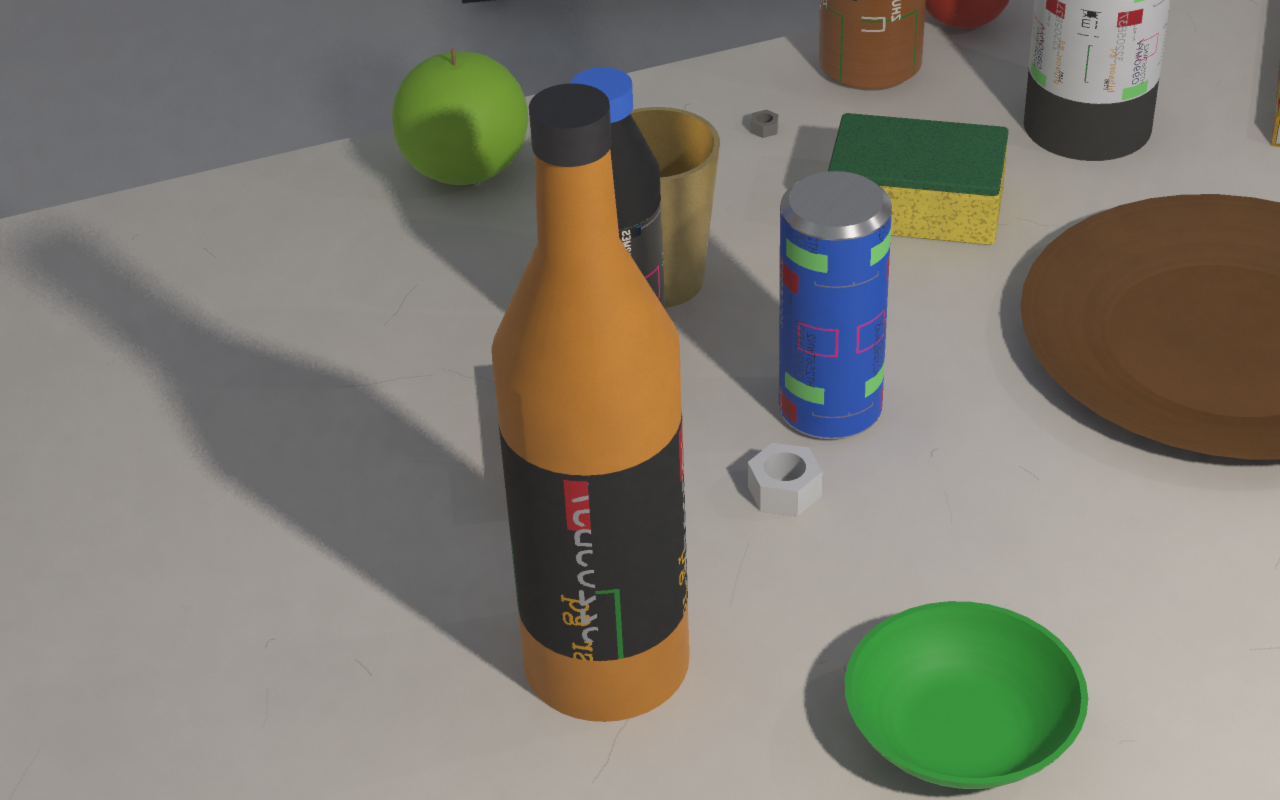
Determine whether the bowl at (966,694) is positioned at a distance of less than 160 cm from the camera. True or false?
true
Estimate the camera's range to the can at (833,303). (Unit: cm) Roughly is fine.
105
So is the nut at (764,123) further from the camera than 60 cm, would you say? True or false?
true
